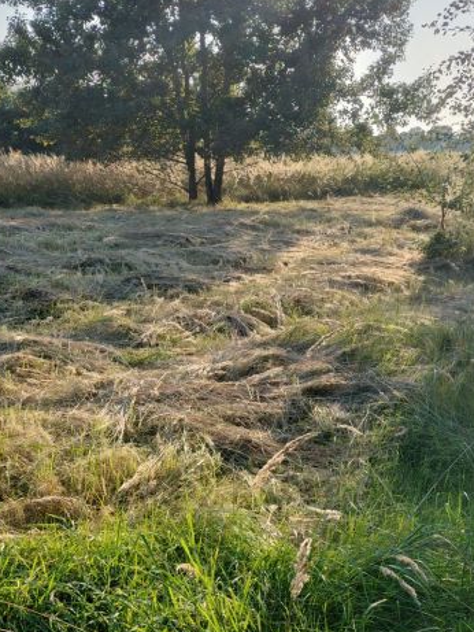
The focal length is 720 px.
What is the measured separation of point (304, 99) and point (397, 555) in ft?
49.0

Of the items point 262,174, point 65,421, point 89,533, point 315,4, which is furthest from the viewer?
point 262,174

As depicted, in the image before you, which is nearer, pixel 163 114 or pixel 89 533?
pixel 89 533

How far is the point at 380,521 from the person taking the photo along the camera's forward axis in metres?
2.27

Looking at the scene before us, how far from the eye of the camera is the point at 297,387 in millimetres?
3594

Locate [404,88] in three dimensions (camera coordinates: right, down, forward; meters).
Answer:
(3.79, -5.09, 16.93)

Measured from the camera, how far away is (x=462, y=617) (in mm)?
1815

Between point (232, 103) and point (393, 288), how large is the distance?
1084 centimetres

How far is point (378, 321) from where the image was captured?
14.9 ft

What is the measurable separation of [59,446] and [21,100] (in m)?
15.2

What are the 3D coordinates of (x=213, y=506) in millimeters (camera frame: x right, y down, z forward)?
(-78, 617, 2288)

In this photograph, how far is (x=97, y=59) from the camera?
50.7 ft

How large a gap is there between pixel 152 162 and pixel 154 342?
1404 cm

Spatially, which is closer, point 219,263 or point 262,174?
point 219,263

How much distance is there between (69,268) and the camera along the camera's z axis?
653cm

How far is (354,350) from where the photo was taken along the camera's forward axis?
4114 millimetres

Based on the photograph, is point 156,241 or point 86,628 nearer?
point 86,628

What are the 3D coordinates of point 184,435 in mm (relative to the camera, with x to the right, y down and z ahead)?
(-213, 485, 2887)

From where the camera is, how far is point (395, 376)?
3.69m

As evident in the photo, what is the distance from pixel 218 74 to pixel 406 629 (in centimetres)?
1575

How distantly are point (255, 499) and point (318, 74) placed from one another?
14.8m

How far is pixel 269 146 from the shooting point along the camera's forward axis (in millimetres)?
16140

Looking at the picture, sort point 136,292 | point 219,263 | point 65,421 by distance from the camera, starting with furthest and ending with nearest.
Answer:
point 219,263 > point 136,292 > point 65,421
